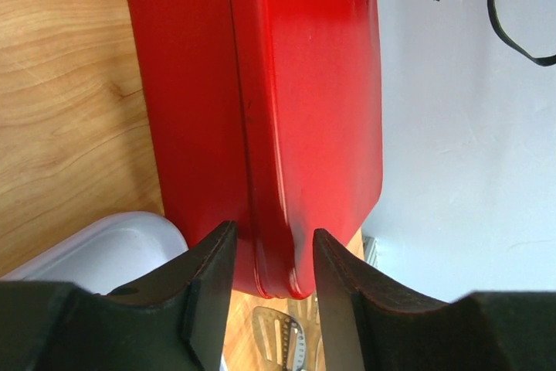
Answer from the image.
Is the robot's tool lined up with the red box at pixel [261, 67], allowing 4cm of error? Format: JSON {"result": false}
would 6cm of forward travel leave the gripper short of the red box at pixel [261, 67]
Format: JSON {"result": false}
